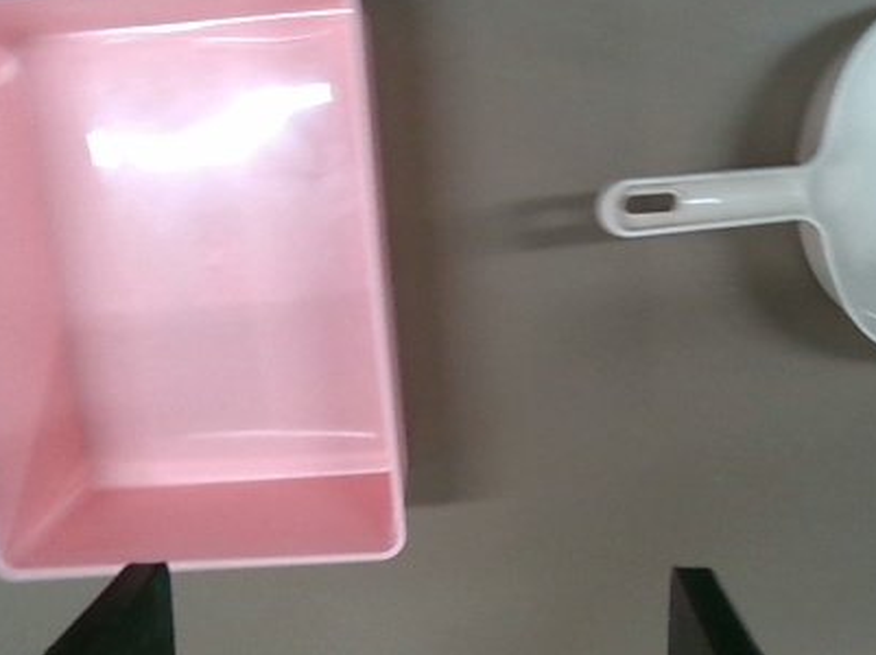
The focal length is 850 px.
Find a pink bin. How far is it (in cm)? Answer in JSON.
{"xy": [140, 156], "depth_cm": 53.5}
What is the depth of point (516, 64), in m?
0.522
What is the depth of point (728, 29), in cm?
51.5
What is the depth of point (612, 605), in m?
0.586
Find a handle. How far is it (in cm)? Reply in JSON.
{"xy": [761, 195], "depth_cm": 50.6}
